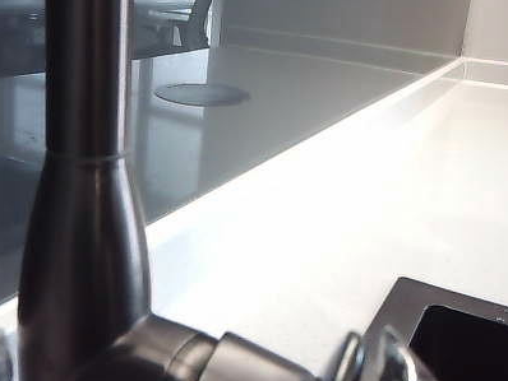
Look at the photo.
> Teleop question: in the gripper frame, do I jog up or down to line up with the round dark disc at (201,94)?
down
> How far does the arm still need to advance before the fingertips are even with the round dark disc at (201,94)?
286 mm
